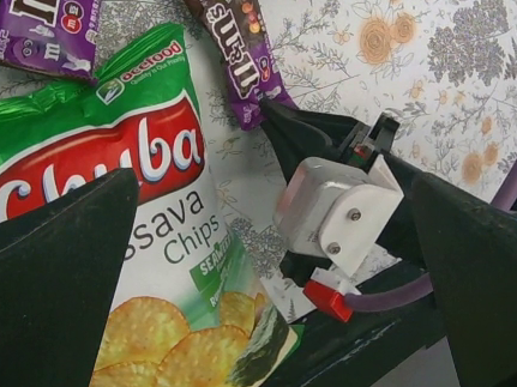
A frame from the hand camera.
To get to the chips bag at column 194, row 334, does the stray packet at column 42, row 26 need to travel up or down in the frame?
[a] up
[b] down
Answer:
b
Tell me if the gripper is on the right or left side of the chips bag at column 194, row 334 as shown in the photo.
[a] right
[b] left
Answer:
a
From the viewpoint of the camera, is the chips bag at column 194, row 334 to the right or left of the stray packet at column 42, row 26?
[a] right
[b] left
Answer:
a
